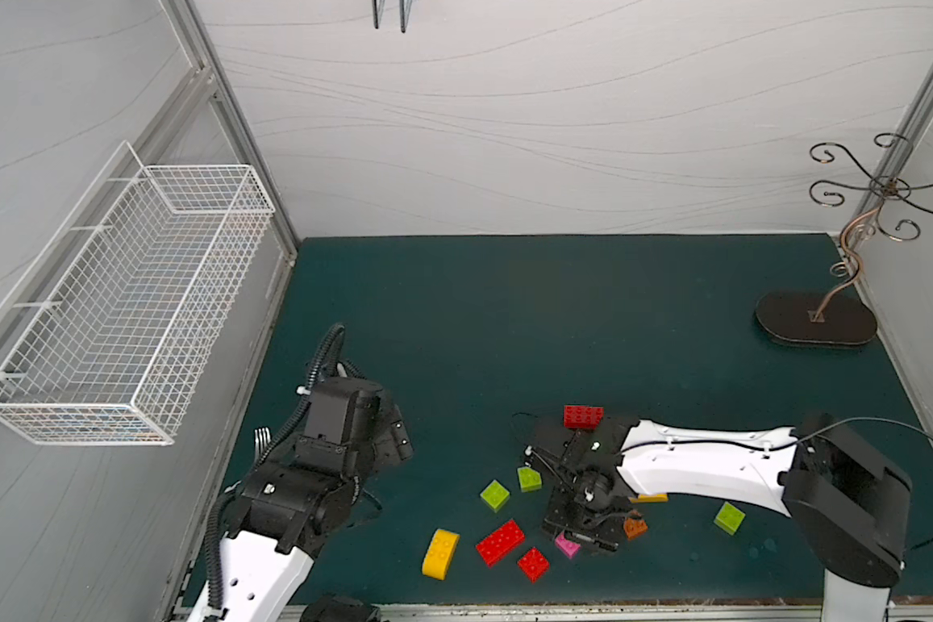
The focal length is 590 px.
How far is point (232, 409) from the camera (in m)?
1.047
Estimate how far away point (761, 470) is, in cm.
50.5
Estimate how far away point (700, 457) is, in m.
0.551
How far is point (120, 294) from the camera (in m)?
0.732
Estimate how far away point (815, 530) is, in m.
0.472
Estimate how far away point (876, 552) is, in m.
0.466
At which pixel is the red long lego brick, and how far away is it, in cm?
(497, 547), 82.6 cm
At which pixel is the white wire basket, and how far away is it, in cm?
(110, 328), 69.9 cm
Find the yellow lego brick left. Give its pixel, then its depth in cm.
(443, 544), 83.2 cm
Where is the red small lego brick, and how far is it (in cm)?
(534, 564), 81.3 cm
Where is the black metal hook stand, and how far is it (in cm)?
(795, 316), 110.0 cm
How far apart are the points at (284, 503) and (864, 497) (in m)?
0.487
